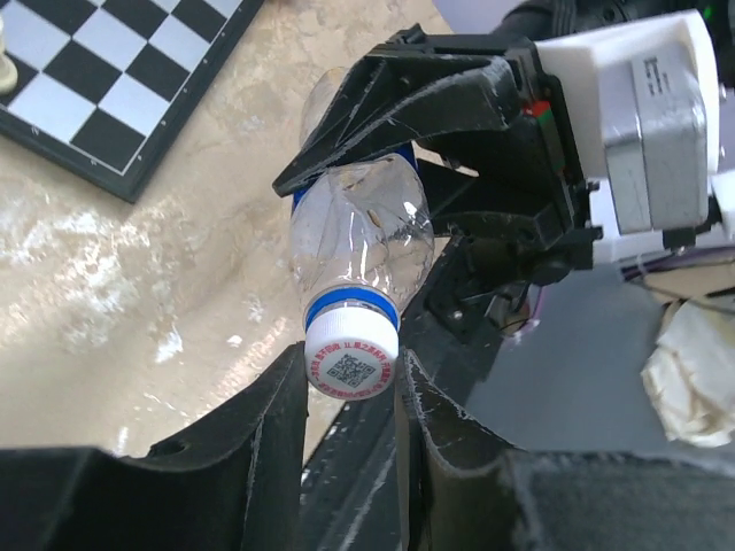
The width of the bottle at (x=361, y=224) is 5.3 centimeters.
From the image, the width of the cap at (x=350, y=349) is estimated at 2.7 centimeters.
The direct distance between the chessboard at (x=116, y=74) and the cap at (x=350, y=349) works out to 30.7 centimeters.
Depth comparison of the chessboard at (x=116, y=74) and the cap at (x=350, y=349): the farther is the chessboard.
